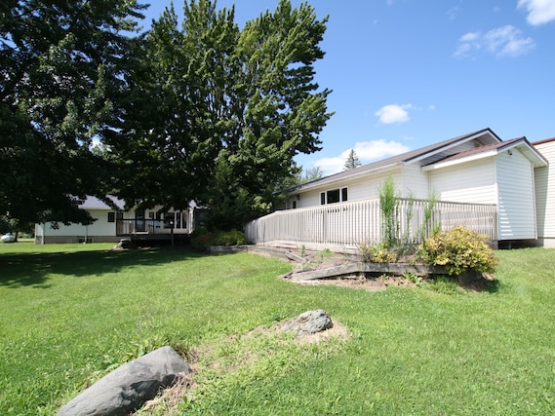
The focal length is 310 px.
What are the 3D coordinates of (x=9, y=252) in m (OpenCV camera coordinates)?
(-15.28, 2.56, 18.14)

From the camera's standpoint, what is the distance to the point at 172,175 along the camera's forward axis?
58.8ft

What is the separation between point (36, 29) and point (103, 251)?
10773mm

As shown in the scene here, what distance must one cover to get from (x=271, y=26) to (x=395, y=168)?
1411 cm

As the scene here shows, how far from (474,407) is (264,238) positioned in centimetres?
1176

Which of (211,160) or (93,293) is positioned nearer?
(93,293)

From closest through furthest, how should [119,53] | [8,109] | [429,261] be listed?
[429,261], [8,109], [119,53]

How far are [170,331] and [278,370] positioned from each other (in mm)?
1840

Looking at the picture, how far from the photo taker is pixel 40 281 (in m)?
8.88

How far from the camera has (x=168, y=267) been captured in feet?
33.9

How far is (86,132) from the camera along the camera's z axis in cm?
1134

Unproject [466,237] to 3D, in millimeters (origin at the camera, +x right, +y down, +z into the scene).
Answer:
(3859, 597, 6202)

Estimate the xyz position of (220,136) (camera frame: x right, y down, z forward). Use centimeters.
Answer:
(-348, -439, 1924)

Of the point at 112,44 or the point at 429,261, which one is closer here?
the point at 429,261

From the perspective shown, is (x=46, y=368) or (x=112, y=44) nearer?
(x=46, y=368)

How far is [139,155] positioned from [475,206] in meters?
16.0

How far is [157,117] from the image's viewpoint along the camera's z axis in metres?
16.3

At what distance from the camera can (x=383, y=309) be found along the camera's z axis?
4.99m

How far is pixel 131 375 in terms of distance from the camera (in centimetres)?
291

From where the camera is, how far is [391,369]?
10.4 feet

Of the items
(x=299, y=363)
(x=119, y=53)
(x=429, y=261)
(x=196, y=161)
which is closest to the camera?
(x=299, y=363)

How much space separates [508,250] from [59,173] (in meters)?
16.9

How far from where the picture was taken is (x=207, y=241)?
15.2 meters
